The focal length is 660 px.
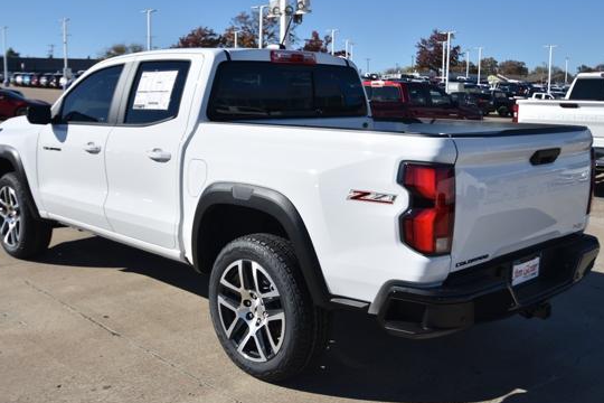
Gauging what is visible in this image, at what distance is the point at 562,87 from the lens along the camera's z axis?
69835mm

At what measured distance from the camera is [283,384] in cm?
384

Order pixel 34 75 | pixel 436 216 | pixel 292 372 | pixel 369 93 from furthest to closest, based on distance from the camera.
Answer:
pixel 34 75
pixel 369 93
pixel 292 372
pixel 436 216

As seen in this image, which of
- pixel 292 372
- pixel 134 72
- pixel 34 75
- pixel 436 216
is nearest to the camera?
pixel 436 216

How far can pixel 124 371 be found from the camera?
397 centimetres

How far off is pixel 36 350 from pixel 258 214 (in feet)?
5.60

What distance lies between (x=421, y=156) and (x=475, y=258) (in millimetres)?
642

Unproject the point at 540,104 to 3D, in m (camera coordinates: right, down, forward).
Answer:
(3.61, -1.46, 10.06)

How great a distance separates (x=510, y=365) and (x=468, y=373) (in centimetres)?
31

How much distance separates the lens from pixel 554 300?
542 cm

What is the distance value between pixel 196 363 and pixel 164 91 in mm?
1835

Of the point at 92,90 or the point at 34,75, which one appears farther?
the point at 34,75

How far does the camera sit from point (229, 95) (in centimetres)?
442

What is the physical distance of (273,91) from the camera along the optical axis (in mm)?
4709

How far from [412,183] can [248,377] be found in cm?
166

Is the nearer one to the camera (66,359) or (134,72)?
(66,359)

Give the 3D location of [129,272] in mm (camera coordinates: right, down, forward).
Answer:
(-1561, 641, 5938)

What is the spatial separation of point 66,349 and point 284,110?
86.2 inches

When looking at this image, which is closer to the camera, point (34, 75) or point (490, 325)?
point (490, 325)

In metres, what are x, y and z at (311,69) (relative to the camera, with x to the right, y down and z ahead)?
(0.07, -0.99, 4.98)

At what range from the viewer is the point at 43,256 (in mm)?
6344

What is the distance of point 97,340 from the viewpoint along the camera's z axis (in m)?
4.40

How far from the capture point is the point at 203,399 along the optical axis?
3649 millimetres
